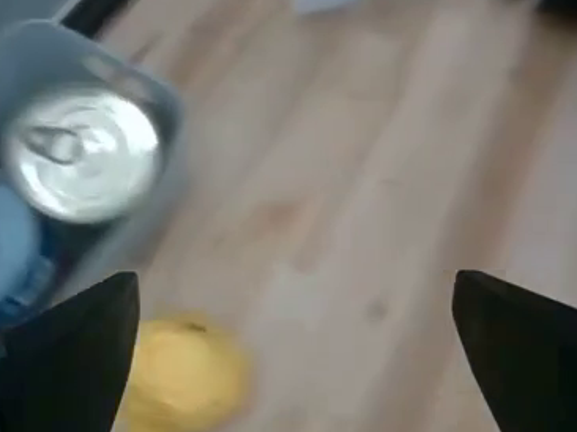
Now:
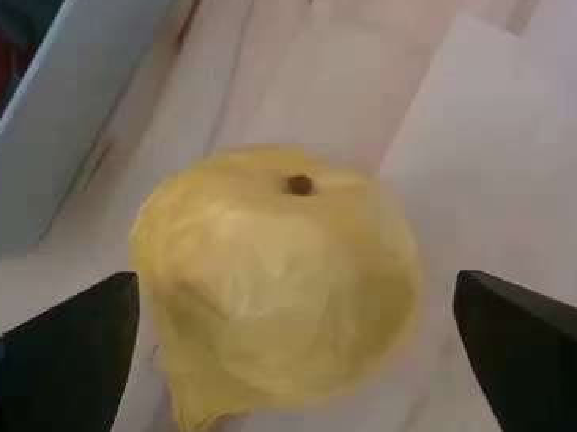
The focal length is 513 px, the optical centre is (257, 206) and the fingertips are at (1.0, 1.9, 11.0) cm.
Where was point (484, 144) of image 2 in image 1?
[288, 319]
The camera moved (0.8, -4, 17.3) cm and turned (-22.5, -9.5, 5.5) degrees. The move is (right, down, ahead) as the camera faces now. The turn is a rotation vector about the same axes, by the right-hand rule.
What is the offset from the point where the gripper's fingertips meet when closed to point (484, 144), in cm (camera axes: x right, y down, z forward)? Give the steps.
In image 1: (288, 319)
Lens distortion: small
Corrected for the turn = (288, 319) rotated by (22.5, 9.5, -5.5) degrees = (377, 107)
Shift in x = 377 - 484 = -107 px
Pixels from centre = 377 - 257 = 120 px
Depth = (focal length * move right - pixels from centre * move ahead) / shift = (513 * 0.8 - 120 * 17.3) / (-107) = (410.4 - 2076) / (-107) = -1665.6 / (-107) = 15.6 cm
Right of the camera = (x - centre x) * depth / focal length = (484 - 257) * 15.6 / 513 = 6.9 cm
Down from the camera = (y - centre y) * depth / focal length = (144 - 206) * 15.6 / 513 = -1.9 cm
From the fingertips = (right, down, depth) - fingertips = (6.9, -1.9, 15.6) - (1.0, 1.9, 11.0) = (5.9, -3.8, 4.6) cm
Would the fingertips close on that exact spot? no
